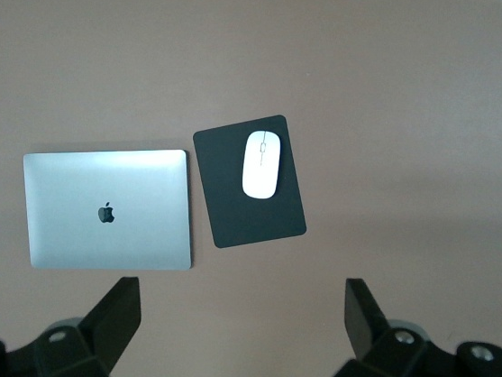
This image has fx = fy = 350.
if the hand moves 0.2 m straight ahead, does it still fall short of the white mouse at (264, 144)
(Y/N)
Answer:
Y
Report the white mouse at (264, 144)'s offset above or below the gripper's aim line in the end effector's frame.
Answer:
0.058 m up
